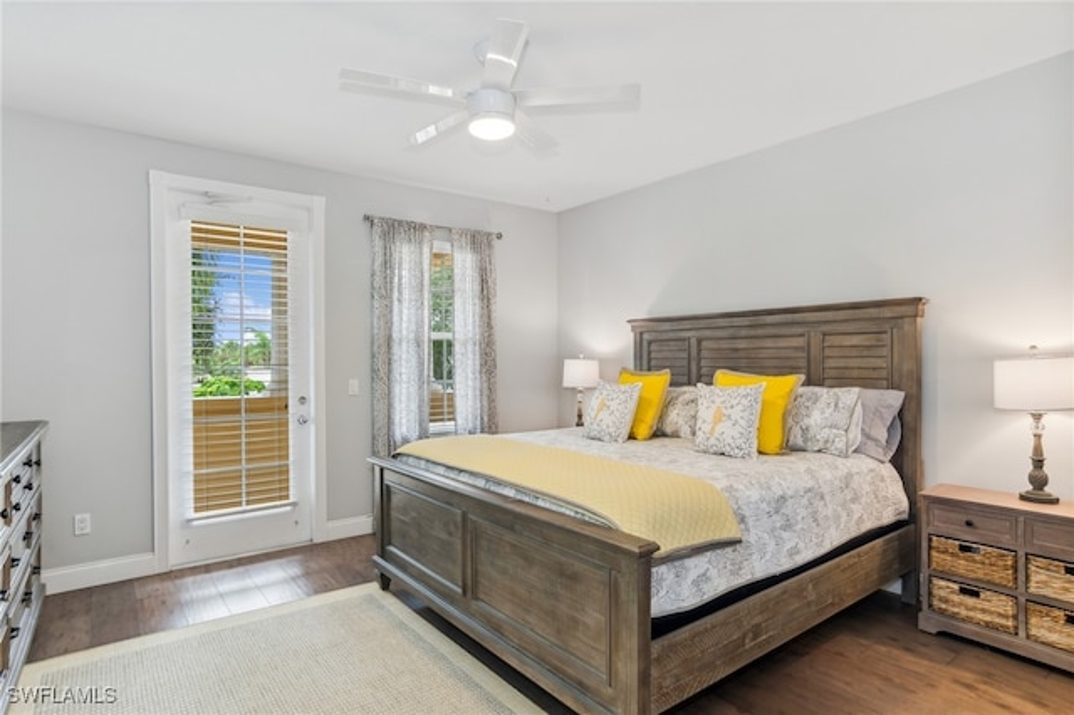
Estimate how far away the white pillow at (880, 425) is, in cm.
316.8
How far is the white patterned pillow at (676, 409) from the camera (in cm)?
381.1
